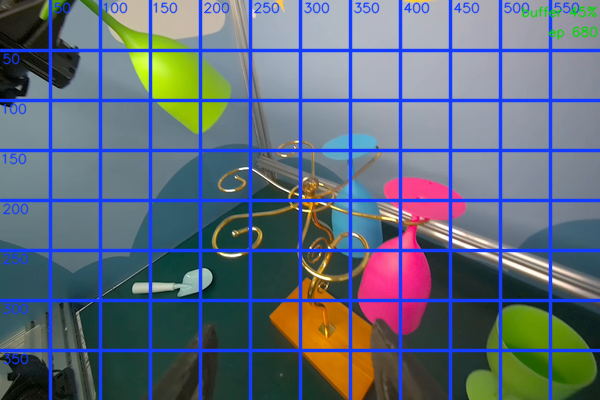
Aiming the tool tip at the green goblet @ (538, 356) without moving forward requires 32.7cm right and 22.9cm down.
